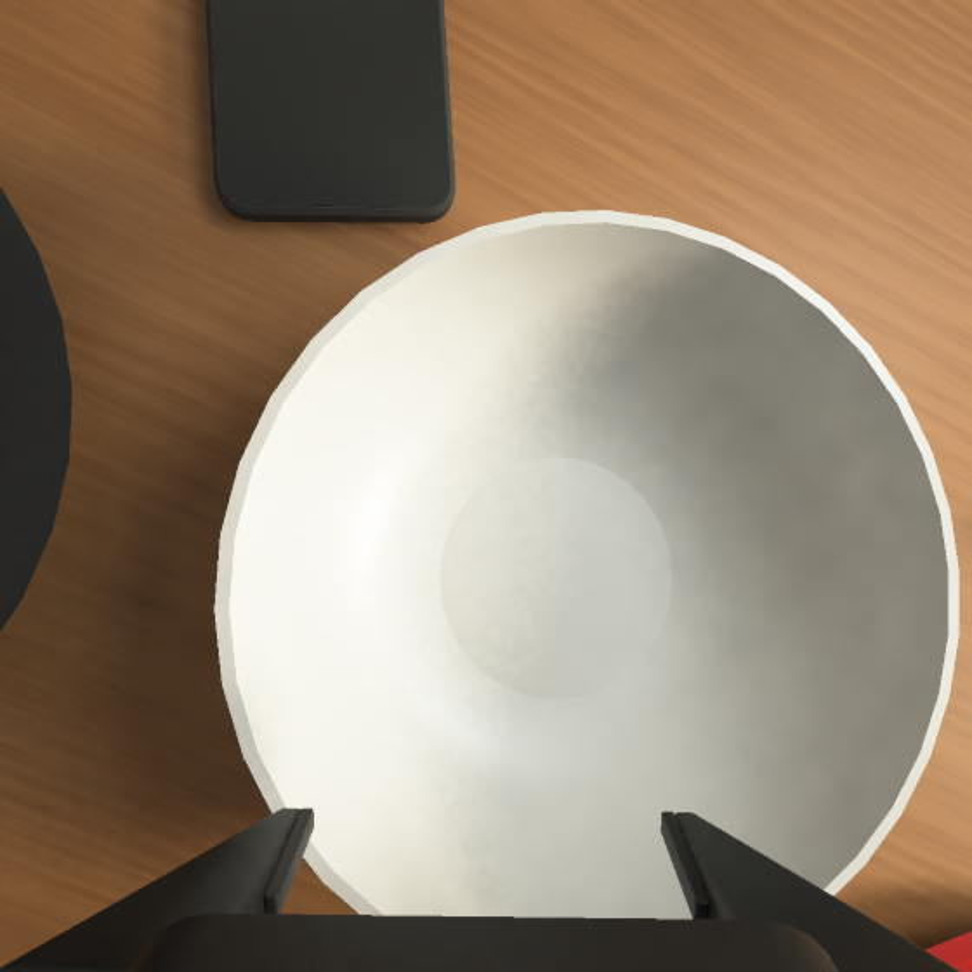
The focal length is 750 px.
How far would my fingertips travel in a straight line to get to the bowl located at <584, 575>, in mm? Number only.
91

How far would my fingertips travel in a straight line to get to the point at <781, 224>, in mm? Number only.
208

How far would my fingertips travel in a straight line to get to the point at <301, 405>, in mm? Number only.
98

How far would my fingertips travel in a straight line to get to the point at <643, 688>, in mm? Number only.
90

